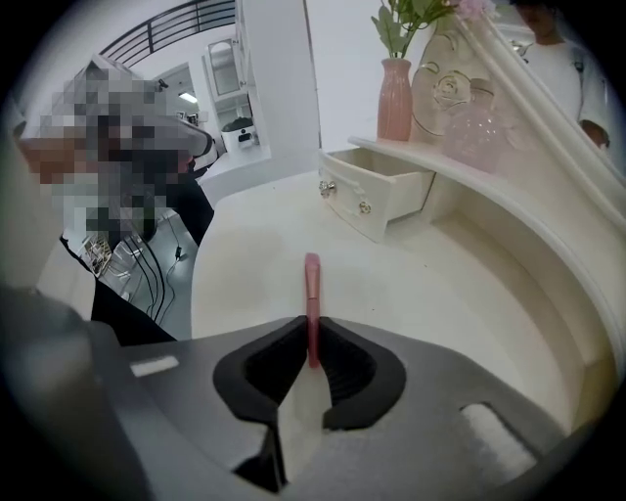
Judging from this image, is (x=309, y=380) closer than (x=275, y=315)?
Yes

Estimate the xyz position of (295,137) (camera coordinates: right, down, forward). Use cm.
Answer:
(-8.0, -51.0, 60.1)

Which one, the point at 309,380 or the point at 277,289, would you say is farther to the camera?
the point at 277,289

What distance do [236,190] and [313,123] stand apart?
0.494m

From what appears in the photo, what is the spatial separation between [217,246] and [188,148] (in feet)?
0.459

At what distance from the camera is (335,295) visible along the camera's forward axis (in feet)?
0.438

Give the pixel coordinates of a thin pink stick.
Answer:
[311,285]

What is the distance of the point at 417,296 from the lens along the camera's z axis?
119mm

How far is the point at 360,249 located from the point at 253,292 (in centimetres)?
12.8

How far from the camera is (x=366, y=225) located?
16.6cm

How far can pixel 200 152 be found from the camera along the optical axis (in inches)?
4.61

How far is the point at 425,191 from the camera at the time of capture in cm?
15.8

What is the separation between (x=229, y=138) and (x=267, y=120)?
4.865 feet

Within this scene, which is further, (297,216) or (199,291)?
(297,216)

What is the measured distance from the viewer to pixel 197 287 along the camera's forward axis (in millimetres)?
153

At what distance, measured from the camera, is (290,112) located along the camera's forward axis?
1.688 feet

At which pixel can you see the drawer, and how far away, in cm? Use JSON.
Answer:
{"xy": [377, 191], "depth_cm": 13.2}

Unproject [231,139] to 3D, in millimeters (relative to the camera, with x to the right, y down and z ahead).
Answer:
(-1006, -1318, 1455)

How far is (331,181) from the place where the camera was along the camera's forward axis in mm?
195

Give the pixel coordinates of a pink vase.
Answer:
(395,99)
